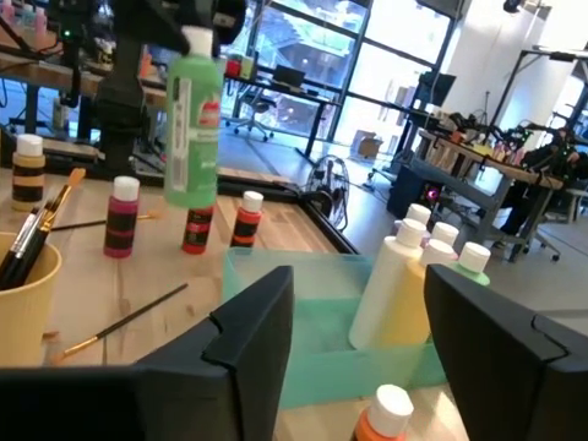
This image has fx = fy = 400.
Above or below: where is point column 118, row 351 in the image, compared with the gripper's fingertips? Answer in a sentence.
Point column 118, row 351 appears below the gripper's fingertips in the image.
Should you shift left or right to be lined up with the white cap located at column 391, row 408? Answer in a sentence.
Compared with the jaws, the white cap located at column 391, row 408 is off to the right.
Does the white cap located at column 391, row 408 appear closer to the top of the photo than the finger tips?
No.
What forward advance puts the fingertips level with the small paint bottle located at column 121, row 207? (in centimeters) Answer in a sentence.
Moving straight along its axis, the tool tip reaches the level of the small paint bottle located at column 121, row 207 after 34.7 centimeters.
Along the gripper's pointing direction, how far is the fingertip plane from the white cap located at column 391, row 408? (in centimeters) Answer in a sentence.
Projected onto the approach axis, the distance from the fingertips to the white cap located at column 391, row 408 comes to 10.4 centimeters.
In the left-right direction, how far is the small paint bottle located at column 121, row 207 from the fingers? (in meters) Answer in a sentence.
The lateral move that lines the hand up with the small paint bottle located at column 121, row 207 is 0.259 meters to the left.
